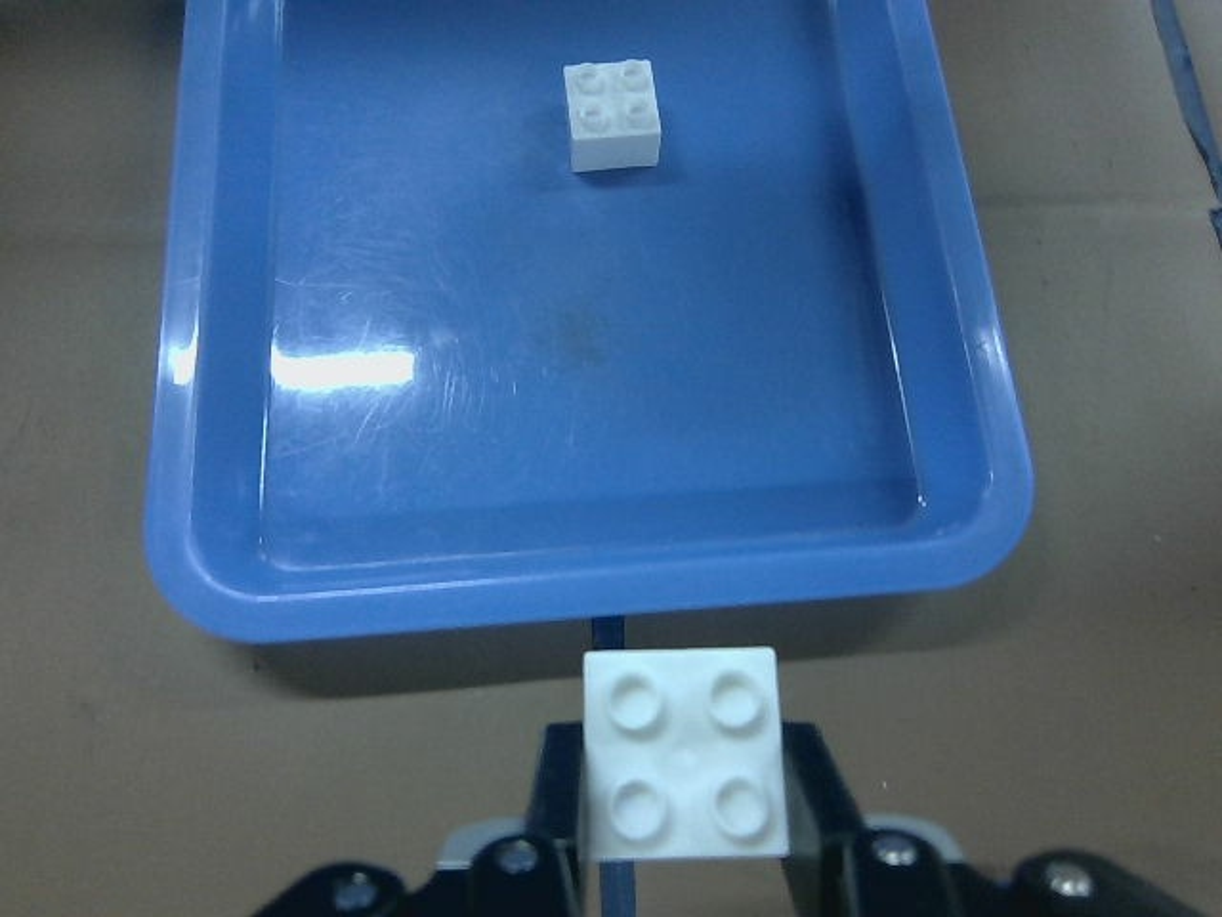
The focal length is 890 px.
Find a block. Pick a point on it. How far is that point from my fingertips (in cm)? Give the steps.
Where the fingertips would meet: at (680, 778), depth ≈ 16.0 cm
Block: at (684, 774), depth ≈ 14.3 cm
Forward = object depth - fingertip depth = 14.3 - 16.0 = -1.7 cm
Right of the fingertips ≈ -0.1 cm
Down from the fingertips ≈ -0.7 cm
Straight-line distance = √(forward² + right² + down²) = √((-1.7)² + (-0.1)² + (-0.7)²) = 1.8 cm
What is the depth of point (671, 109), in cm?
34.2
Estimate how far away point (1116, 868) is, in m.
0.10
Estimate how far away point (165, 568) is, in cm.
25.6
